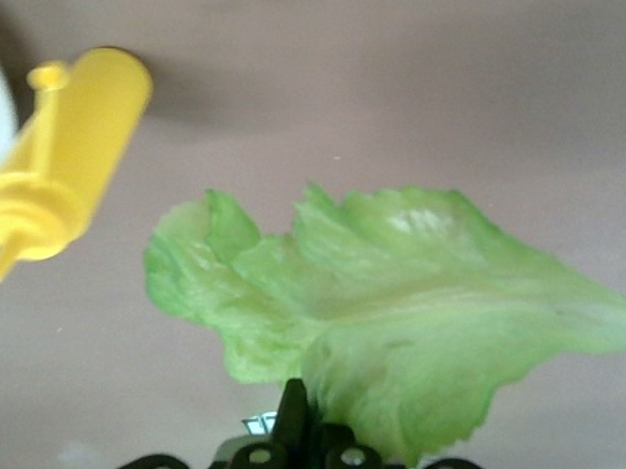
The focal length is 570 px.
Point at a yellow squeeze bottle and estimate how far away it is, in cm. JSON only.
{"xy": [40, 200], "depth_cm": 25.3}
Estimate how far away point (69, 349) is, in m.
0.544
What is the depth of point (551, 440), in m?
0.707
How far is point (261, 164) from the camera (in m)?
0.406
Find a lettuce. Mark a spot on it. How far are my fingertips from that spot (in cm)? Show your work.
Where the fingertips would meet: at (323, 415), depth: about 16.4 cm
Lettuce: at (395, 301), depth: about 13.7 cm
Ahead = object depth - fingertip depth = 13.7 - 16.4 = -2.7 cm
Right of the fingertips: about 1.9 cm
Down from the fingertips: about -3.7 cm
Straight-line distance = sqrt(ahead^2 + right^2 + down^2) = sqrt((-2.7)^2 + 1.9^2 + (-3.7)^2) = 5.0 cm
